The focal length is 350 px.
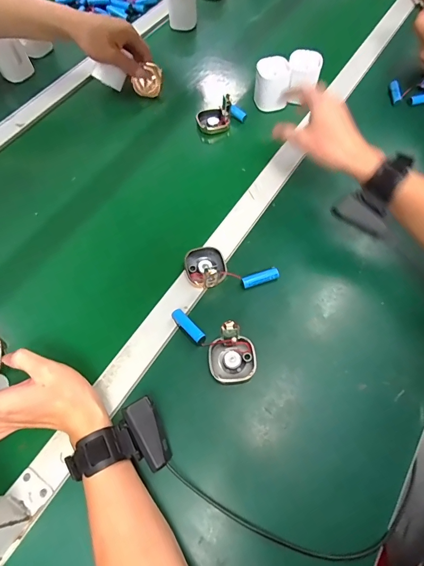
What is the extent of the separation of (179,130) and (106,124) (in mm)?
140

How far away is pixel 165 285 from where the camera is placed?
0.52 meters

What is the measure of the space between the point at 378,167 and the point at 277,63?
1.069ft

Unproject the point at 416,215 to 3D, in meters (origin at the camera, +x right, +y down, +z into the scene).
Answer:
(0.235, -0.077, 0.408)

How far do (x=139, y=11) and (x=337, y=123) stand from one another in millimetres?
627

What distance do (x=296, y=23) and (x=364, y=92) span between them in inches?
23.90

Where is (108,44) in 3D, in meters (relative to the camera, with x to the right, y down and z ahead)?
(-0.174, -0.400, 0.594)

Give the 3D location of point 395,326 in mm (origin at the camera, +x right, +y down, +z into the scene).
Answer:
(231, 55, 445)

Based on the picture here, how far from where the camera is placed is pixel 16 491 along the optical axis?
0.37 m

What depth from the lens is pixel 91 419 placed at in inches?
13.96

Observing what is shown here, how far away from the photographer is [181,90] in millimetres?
693

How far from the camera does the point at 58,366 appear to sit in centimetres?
35.2

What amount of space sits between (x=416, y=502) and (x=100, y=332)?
1.571 feet

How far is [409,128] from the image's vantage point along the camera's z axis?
2.074 feet

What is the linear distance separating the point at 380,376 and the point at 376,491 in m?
0.14

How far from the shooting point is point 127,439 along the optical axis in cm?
35.7

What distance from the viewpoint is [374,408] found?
0.43 m

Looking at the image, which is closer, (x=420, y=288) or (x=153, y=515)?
(x=153, y=515)

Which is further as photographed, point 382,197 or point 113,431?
point 382,197

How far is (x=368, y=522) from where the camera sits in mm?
420

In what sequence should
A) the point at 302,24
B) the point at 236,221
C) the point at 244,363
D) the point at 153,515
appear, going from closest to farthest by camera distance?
the point at 153,515 < the point at 244,363 < the point at 236,221 < the point at 302,24

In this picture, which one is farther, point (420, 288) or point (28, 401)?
point (420, 288)

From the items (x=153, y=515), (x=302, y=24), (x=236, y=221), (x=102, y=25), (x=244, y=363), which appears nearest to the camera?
(x=153, y=515)
